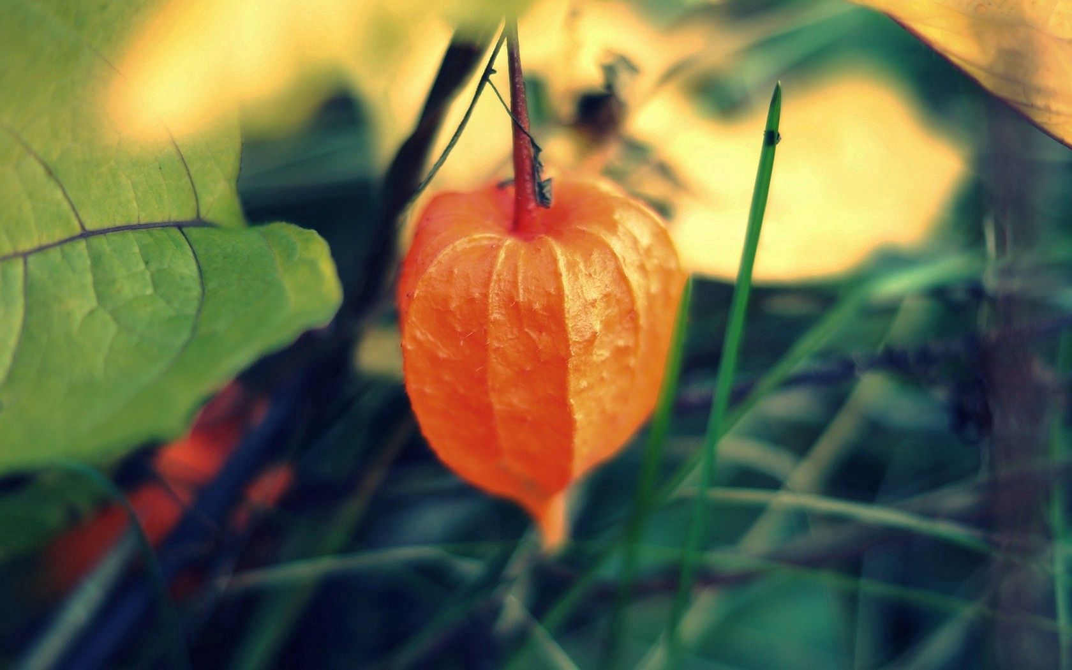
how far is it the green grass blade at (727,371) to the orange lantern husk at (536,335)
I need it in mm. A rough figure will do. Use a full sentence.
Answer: The estimated distance from the orange lantern husk at (536,335) to the green grass blade at (727,371) is 52 millimeters.
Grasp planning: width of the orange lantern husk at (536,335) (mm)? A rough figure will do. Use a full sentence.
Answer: For the orange lantern husk at (536,335), the width is 43 millimeters.
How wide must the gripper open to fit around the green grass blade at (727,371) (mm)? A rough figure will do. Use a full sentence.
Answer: To fit around the green grass blade at (727,371), the fingers should spread 3 millimeters.
